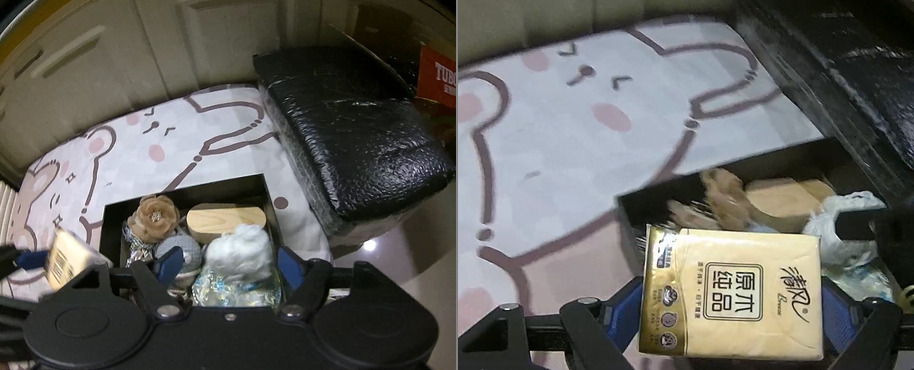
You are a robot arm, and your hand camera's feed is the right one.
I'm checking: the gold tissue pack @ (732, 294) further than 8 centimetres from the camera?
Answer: Yes.
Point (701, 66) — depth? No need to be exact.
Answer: 42 centimetres or so.
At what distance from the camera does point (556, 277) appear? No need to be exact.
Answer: About 26 centimetres from the camera.
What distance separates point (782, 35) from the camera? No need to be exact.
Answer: 37 centimetres.
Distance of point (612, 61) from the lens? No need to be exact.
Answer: The depth is 40 centimetres.
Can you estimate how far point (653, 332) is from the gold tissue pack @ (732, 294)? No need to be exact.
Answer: It comes to 3 centimetres.
